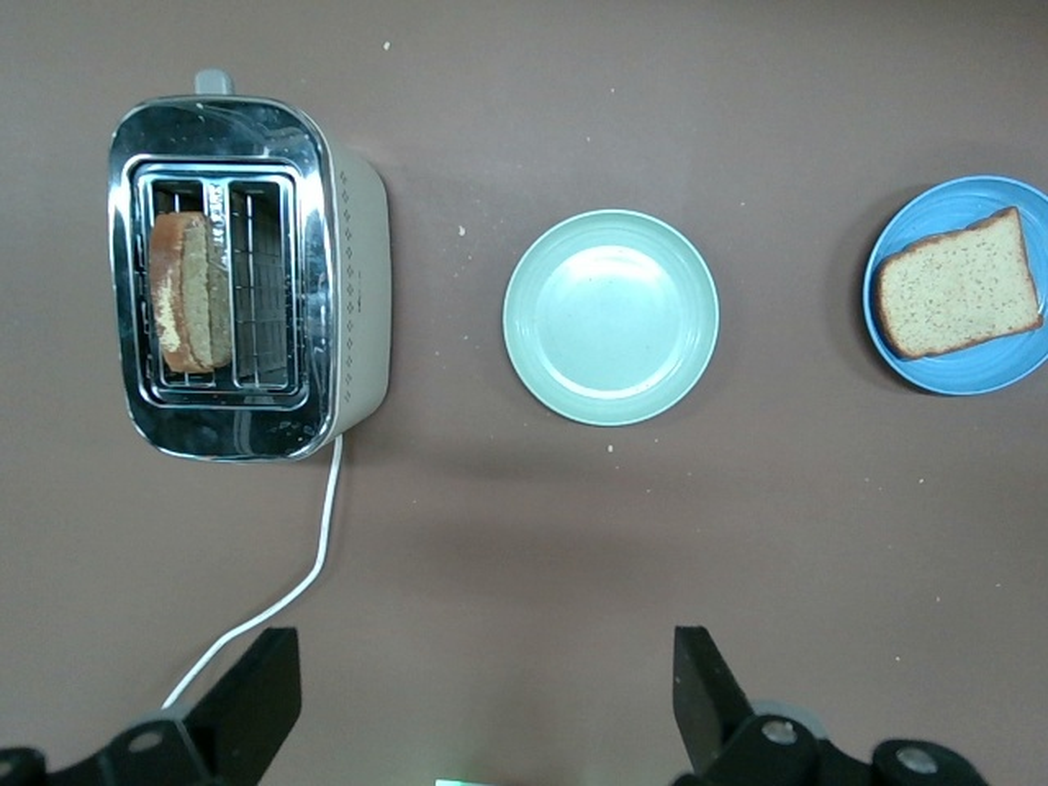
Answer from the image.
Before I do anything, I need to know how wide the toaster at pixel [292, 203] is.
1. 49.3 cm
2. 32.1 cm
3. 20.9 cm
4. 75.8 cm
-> 3
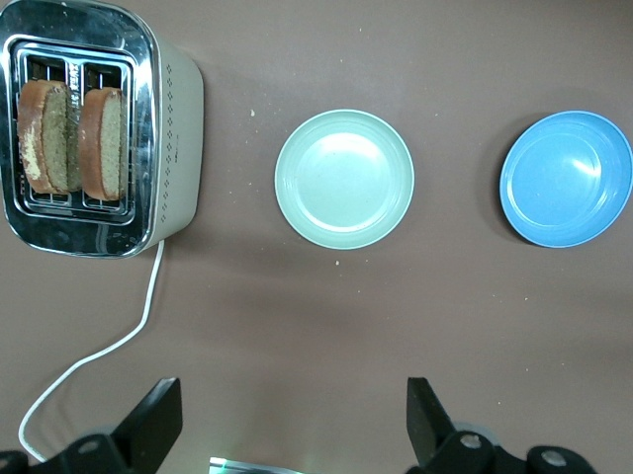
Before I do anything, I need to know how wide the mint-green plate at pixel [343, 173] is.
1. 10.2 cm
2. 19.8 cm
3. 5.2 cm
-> 2
